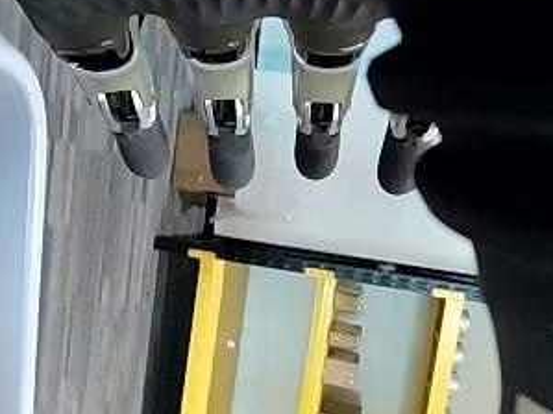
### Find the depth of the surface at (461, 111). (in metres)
0.061

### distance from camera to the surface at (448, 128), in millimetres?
65

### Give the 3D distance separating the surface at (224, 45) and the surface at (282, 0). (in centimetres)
5.1

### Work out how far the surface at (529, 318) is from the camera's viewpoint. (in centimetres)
6.1

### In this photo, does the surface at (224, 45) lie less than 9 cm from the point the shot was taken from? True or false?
false

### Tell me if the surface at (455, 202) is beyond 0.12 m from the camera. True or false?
false

